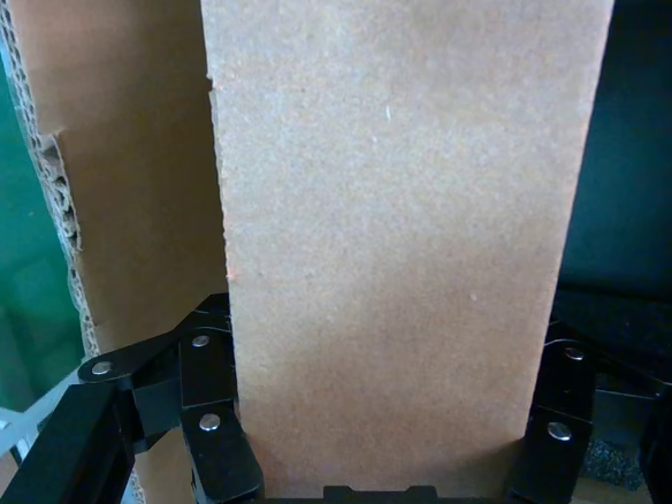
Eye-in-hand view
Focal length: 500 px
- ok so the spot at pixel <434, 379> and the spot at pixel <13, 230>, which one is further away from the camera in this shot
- The spot at pixel <13, 230>.
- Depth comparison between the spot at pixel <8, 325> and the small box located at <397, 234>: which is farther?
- The spot at pixel <8, 325> is further away.
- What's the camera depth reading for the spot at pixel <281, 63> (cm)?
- 7.6 centimetres from the camera.
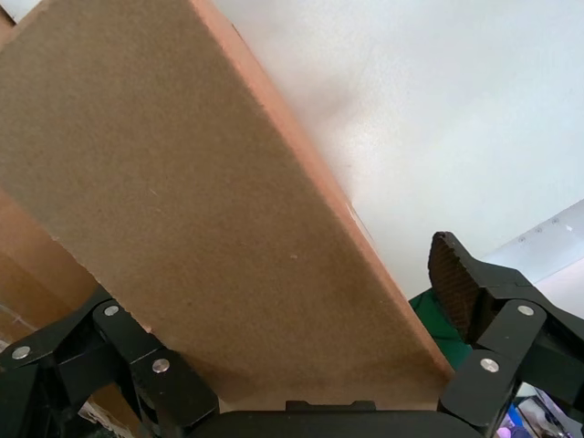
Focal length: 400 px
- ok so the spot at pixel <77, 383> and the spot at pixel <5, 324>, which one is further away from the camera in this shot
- The spot at pixel <5, 324>.
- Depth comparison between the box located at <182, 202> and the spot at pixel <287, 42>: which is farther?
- The spot at pixel <287, 42> is further away.
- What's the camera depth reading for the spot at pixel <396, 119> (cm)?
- 30.7 centimetres from the camera.
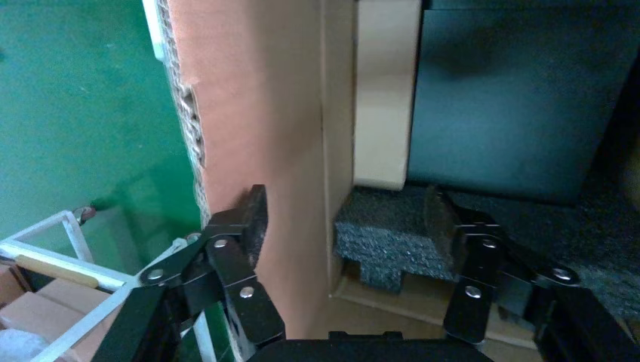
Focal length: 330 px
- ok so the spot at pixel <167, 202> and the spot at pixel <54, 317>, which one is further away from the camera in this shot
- The spot at pixel <167, 202>.
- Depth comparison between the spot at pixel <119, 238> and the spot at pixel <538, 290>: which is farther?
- The spot at pixel <119, 238> is further away.
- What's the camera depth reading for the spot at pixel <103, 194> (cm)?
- 127.7 centimetres from the camera.
